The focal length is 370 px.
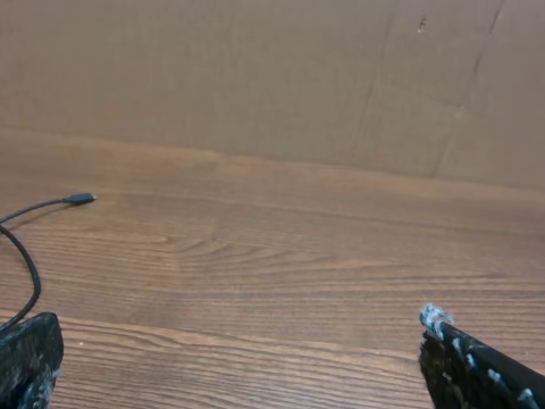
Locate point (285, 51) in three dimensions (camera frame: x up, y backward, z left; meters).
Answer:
(0.223, -0.542, -0.018)

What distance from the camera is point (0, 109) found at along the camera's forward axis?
0.57m

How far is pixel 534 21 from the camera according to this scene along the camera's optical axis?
53.1 cm

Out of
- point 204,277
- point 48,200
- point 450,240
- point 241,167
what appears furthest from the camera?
point 241,167

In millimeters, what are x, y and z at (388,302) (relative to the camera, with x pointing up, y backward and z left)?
(-93, -355, -109)

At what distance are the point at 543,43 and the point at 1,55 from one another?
31.43 inches

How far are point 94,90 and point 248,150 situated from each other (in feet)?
0.85

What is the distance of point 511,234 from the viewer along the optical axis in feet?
1.65

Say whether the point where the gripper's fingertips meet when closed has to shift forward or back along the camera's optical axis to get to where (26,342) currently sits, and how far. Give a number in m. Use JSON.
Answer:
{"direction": "back", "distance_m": 0.019}

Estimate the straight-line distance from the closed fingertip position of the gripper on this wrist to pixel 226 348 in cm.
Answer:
20.5

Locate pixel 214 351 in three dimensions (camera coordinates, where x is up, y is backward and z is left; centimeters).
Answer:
(-11.3, -27.9, 4.5)

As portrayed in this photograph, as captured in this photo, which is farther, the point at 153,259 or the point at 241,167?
the point at 241,167

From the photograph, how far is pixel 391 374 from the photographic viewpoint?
0.938 ft

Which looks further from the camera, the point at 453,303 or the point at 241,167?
the point at 241,167

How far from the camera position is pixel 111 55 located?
53.8cm

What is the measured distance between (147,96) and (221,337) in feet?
1.39

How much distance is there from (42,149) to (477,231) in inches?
24.81

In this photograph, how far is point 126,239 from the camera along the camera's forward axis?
1.246 feet

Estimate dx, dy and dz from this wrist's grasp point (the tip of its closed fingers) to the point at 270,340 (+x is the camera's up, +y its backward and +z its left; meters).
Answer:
(-0.075, -0.202, -0.006)

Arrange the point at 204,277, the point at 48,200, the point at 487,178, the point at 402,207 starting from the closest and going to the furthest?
1. the point at 204,277
2. the point at 48,200
3. the point at 402,207
4. the point at 487,178

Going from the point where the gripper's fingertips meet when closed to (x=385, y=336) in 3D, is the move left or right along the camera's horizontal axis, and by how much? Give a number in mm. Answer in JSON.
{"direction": "right", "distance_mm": 103}

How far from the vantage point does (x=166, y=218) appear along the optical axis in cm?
42.4

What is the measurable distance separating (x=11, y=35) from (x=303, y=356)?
0.60 m

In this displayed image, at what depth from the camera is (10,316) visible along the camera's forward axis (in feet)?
0.91

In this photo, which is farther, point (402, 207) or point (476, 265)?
point (402, 207)

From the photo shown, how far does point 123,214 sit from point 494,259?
0.44m

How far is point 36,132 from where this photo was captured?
1.933 feet
